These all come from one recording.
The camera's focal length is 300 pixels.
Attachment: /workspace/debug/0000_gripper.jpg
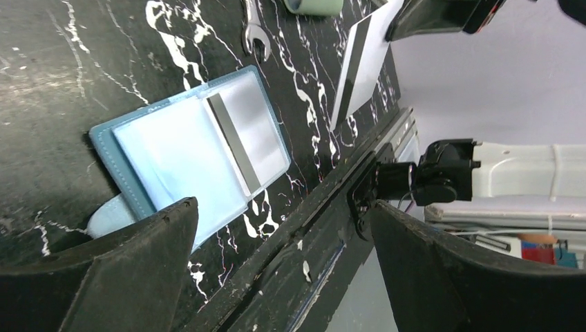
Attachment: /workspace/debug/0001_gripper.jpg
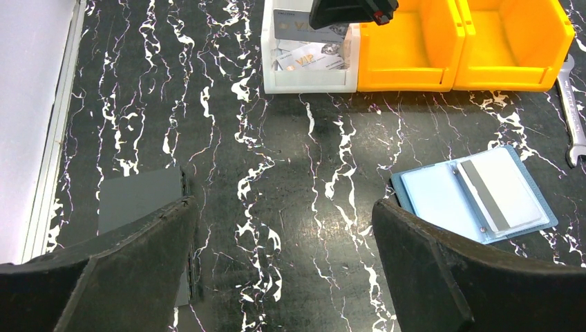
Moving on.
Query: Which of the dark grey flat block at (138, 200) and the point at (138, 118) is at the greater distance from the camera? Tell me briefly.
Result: The farther one is the point at (138, 118).
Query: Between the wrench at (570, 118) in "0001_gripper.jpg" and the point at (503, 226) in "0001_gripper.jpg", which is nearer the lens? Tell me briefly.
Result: It's the point at (503, 226) in "0001_gripper.jpg".
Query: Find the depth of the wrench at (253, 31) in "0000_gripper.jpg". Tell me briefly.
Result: About 282 millimetres from the camera.
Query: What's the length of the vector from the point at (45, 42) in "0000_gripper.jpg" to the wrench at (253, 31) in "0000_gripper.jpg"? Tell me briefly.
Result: approx 169 millimetres
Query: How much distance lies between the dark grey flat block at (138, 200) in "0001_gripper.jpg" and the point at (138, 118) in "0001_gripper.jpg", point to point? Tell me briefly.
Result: That's roughly 136 millimetres.
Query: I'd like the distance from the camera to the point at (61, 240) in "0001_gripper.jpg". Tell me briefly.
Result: Somewhere near 361 millimetres.
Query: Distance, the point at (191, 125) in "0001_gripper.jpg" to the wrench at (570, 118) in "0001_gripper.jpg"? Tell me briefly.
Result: I get 499 millimetres.
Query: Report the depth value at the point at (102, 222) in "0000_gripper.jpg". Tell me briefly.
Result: About 170 millimetres from the camera.
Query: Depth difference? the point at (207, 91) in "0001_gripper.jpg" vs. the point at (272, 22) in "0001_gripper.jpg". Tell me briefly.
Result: My estimate is 64 millimetres.
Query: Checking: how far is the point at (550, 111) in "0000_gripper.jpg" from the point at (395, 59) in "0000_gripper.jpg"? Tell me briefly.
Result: Looks like 311 millimetres.
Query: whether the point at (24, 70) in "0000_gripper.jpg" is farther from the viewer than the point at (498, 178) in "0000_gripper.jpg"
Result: No.
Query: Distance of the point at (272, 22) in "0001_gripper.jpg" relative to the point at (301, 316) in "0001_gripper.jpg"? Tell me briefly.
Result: Straight line: 345 millimetres.
